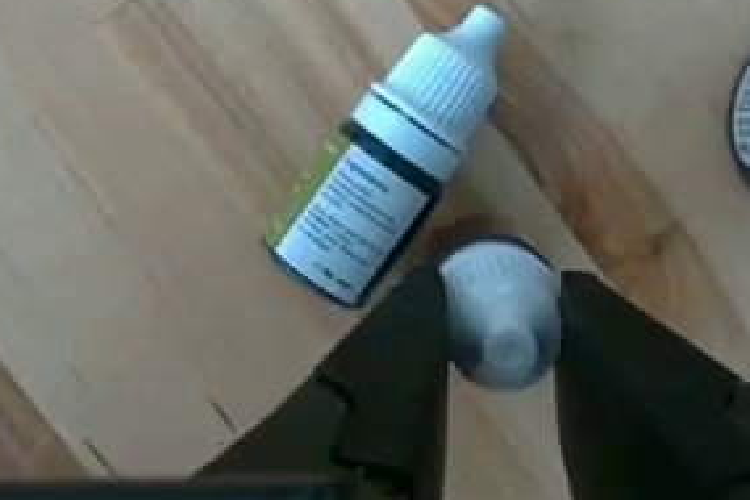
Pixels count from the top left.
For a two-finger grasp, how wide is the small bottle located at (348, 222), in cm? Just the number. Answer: 1.7
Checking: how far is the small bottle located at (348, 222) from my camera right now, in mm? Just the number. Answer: 125
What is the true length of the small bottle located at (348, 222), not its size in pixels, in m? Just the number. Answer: 0.050
